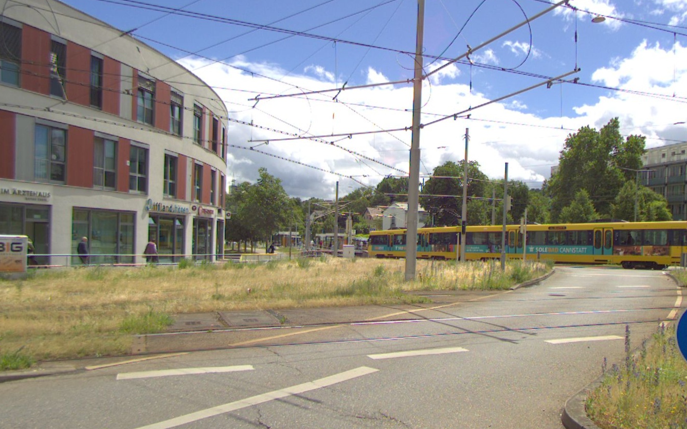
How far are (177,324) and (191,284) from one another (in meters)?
6.27

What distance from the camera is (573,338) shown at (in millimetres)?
7545

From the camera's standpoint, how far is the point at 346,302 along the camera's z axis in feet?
37.9

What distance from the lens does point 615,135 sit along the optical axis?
76549 mm

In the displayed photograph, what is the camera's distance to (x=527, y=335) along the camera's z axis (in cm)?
774

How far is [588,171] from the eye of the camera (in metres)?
74.3

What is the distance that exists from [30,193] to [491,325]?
2330 cm

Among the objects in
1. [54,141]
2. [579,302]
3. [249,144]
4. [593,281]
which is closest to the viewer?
[579,302]

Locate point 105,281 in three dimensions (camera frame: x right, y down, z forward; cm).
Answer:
(-675, 185, 1453)

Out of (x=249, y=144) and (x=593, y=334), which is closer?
(x=593, y=334)

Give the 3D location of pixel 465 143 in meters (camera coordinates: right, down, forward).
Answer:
(10.02, -5.61, 41.64)

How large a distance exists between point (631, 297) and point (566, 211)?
5659 cm

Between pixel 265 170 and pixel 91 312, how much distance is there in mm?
37416

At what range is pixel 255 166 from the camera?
4716 centimetres

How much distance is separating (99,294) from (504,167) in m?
14.8

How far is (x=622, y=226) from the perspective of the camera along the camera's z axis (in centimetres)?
3987

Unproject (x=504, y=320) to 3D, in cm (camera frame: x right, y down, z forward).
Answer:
(301, 190, 927)

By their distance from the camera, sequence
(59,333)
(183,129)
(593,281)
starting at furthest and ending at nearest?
(183,129) > (593,281) > (59,333)

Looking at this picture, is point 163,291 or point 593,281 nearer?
point 163,291

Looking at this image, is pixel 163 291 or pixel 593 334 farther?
pixel 163 291

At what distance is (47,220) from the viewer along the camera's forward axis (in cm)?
2506

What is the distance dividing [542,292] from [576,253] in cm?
2872

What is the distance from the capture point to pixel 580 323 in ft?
29.6
